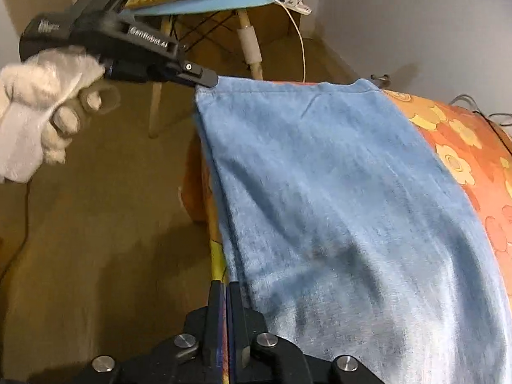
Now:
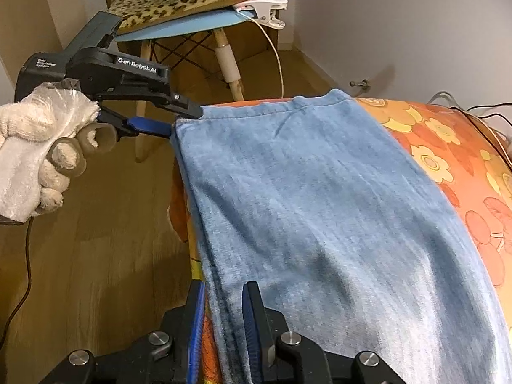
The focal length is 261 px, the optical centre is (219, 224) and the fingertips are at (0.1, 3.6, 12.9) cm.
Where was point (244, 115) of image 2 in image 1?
[268, 90]
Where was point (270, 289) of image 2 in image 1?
[297, 279]
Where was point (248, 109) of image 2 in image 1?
[273, 85]
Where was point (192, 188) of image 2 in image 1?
[215, 164]
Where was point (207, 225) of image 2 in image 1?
[231, 205]
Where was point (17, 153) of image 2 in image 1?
[23, 114]
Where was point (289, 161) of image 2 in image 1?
[318, 145]
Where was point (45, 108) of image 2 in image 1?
[49, 75]
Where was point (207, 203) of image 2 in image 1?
[232, 181]
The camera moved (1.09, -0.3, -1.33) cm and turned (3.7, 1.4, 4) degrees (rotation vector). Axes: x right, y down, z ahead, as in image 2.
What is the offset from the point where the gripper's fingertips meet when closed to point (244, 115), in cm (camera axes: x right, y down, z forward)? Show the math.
Same point in image 1: (268, 90)
Lens distortion: too large to triangulate
Depth by eye ~ 24.3 cm
Right of the camera ~ 2.4 cm
Down from the camera ~ -10.8 cm
Offset = (right, down, depth) - fingertips = (2.4, -10.8, 24.3) - (0.1, 3.6, 12.9) = (2.3, -14.4, 11.4) cm
Between the fingers? no
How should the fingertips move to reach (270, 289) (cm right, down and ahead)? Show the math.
Same point in image 1: (297, 279)
Lens distortion: too large to triangulate
Depth by eye ~ 14.1 cm
Right of the camera ~ 2.8 cm
Down from the camera ~ 3.7 cm
Offset = (right, down, depth) - fingertips = (2.8, 3.7, 14.1) - (0.1, 3.6, 12.9) = (2.7, 0.1, 1.2) cm
Between the fingers? maybe
